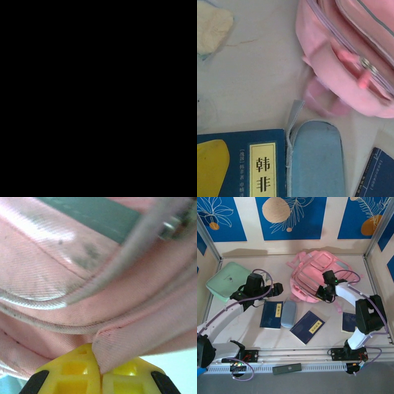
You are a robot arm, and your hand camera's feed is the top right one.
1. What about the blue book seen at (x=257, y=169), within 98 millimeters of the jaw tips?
no
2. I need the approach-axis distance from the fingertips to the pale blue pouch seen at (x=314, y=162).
105 millimeters
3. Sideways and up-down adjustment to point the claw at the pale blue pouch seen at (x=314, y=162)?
left: 12 millimeters; down: 130 millimeters
